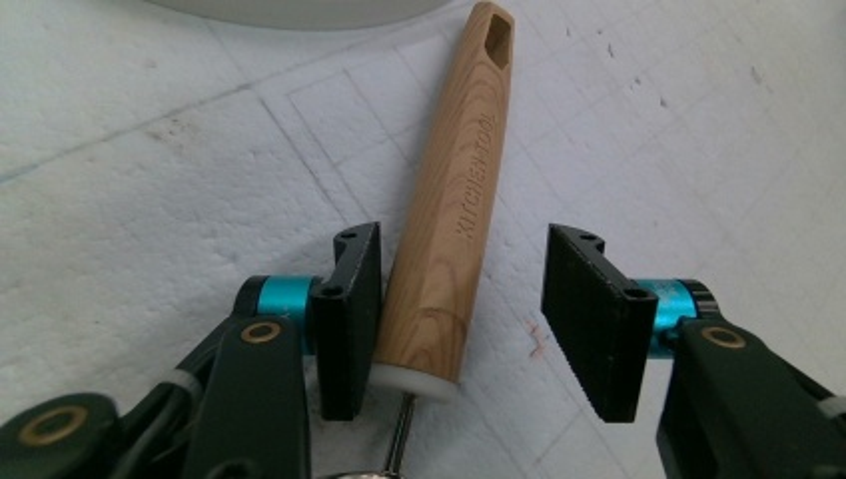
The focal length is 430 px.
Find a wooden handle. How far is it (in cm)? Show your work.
Location: (453, 200)
Opposite edges: (415, 190), (492, 206)
Apparent size = sqrt((492 - 415)^2 + (206 - 190)^2) = 79 px
Physical size ≈ 2.0 cm
Depth = focal length * physical size / apparent size = 430 * 2.0 / 79 = 10.9 cm
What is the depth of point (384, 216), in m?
0.120
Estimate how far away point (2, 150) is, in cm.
9.2
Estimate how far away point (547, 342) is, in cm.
12.7
